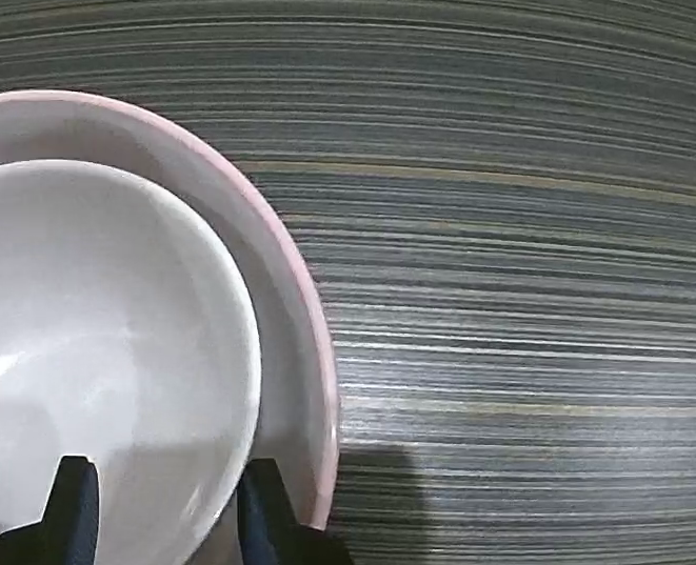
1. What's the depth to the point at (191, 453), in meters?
0.138m, roughly.
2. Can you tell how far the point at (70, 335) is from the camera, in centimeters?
Depth: 14.3cm.
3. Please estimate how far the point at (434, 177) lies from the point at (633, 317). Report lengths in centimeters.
Close to 7.7cm.
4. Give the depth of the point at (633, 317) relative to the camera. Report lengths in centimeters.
Depth: 19.3cm.
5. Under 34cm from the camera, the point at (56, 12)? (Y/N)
Y
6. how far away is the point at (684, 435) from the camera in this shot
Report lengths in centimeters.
Around 18.3cm.
